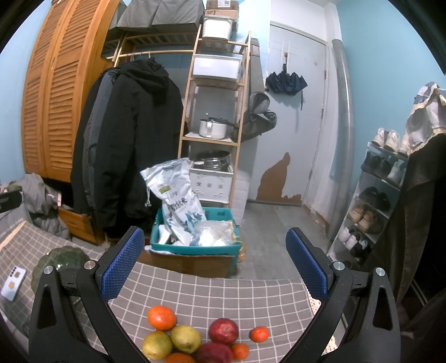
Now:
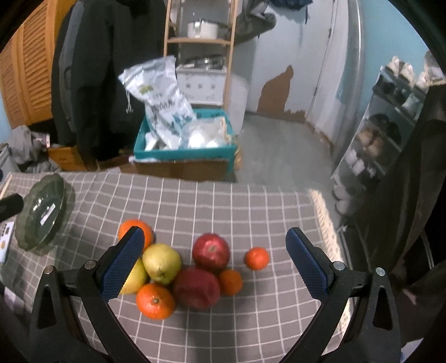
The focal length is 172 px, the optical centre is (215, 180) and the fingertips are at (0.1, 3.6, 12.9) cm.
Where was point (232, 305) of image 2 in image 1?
out of view
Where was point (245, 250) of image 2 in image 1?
[250, 329]
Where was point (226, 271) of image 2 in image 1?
[236, 344]
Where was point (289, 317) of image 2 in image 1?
out of view
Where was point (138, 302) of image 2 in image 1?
out of view
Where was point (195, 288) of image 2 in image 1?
[215, 355]
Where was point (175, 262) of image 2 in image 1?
[198, 338]
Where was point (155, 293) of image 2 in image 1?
[182, 359]
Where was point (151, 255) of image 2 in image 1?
[179, 333]
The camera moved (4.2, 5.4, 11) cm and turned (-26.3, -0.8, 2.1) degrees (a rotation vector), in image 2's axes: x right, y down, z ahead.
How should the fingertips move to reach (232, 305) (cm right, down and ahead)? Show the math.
Match in image 1: out of view, so can't triangulate
Depth by eye: about 24.1 cm
Right of the camera: about 2.8 cm
Down from the camera: about 21.7 cm
From the fingertips = (right, down, depth) - fingertips = (2.8, 21.7, 24.1) - (0.1, 3.6, 12.9) = (2.7, 18.1, 11.2) cm
Between the fingers? no
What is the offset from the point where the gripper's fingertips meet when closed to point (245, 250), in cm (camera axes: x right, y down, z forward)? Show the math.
Match in image 1: (250, 329)
Lens distortion: too large to triangulate
Depth by eye: about 32.1 cm
Right of the camera: about 6.0 cm
Down from the camera: about 14.0 cm
From the fingertips = (right, down, depth) - fingertips = (6.0, 14.0, 32.1) - (0.1, 3.6, 12.9) = (5.9, 10.4, 19.2) cm
Between the fingers? no
